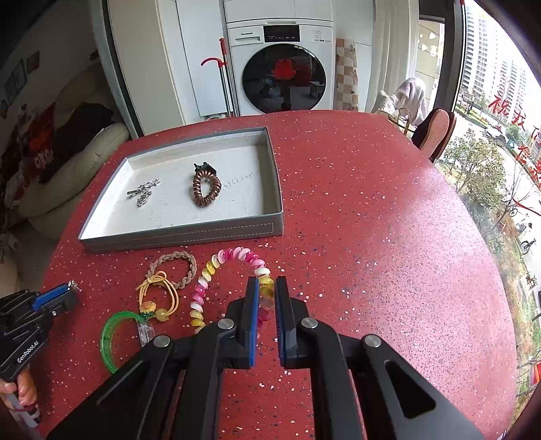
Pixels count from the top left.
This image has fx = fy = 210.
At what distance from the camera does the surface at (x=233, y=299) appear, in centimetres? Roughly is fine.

Somewhere near 19 cm.

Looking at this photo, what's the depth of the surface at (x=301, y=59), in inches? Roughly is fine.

It's about 34 in away.

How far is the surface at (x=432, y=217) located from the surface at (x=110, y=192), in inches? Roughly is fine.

Around 21 in, point to point.

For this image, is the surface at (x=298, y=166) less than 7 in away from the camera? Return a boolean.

false

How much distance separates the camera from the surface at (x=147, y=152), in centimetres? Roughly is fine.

Its depth is about 34 cm.

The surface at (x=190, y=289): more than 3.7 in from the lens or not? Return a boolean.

true

